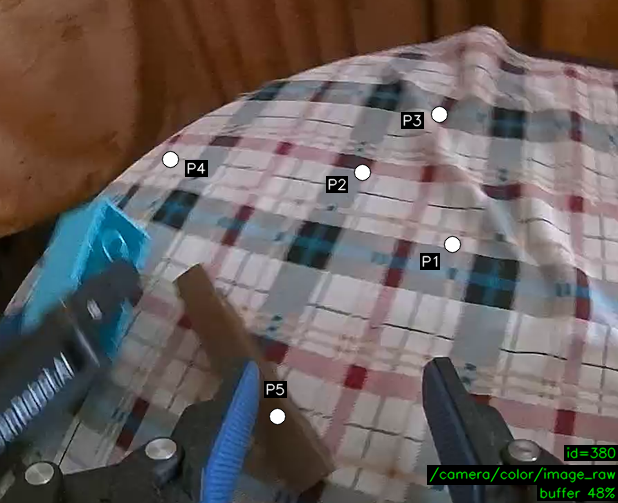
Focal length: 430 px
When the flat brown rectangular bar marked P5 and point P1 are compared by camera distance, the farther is point P1.
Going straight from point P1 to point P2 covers 6.3 cm.
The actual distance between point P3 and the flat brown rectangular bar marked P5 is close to 17.9 cm.
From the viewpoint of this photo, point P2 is 21.4 cm away.
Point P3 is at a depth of 22.2 cm.
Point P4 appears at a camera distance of 25.0 cm.
